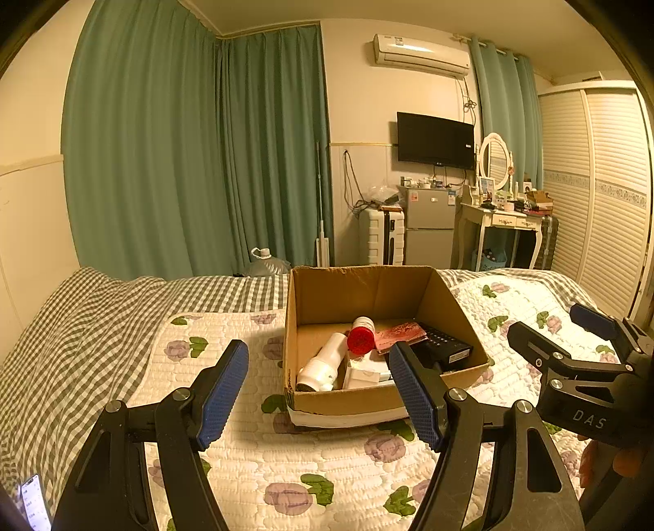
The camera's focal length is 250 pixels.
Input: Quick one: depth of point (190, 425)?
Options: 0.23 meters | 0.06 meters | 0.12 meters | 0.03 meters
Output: 0.06 meters
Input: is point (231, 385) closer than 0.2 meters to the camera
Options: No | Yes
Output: Yes
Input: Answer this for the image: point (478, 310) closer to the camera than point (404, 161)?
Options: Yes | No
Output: Yes
